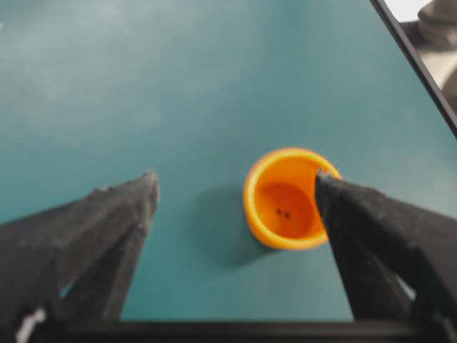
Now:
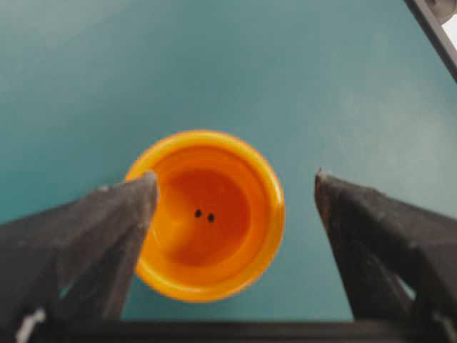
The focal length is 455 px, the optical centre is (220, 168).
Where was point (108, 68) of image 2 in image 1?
[225, 115]
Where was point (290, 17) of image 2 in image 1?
[347, 96]
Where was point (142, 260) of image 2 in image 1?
[255, 216]
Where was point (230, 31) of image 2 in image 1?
[307, 101]
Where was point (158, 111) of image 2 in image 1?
[255, 146]
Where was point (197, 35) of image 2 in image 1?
[284, 101]
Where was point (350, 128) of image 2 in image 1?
[385, 173]
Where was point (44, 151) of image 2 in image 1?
[178, 163]
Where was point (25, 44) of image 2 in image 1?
[172, 95]
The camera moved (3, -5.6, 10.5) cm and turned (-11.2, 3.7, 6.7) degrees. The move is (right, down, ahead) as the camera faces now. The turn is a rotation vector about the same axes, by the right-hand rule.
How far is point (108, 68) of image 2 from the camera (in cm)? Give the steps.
Match in image 1: (225, 115)
Lens distortion: small
Corrected for the turn = (225, 115) rotated by (11.2, -3.7, -6.7) degrees = (183, 23)
Disparity in x = 183 - 108 = 75 px
Pixels from centre = 183 - 220 = -37 px
Depth = (focal length * move right - pixels from centre * move ahead) / disparity = (455 * 3 - (-37) * 10.5) / 75 = (1365 - (-388.5)) / 75 = 1753.5 / 75 = 23.4 cm
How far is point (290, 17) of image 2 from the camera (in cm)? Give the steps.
Match in image 1: (347, 96)
Lens distortion: small
Corrected for the turn = (347, 96) rotated by (11.2, -3.7, -6.7) degrees = (307, -11)
Disparity in y = -11 - 17 = -28 px
Pixels from centre = -11 - 168 = -179 px
Depth = (focal length * move down - pixels from centre * move ahead) / disparity = (455 * (-5.6) - (-179) * 10.5) / (-28) = (-2548 - (-1879.5)) / (-28) = -668.5 / (-28) = 23.9 cm
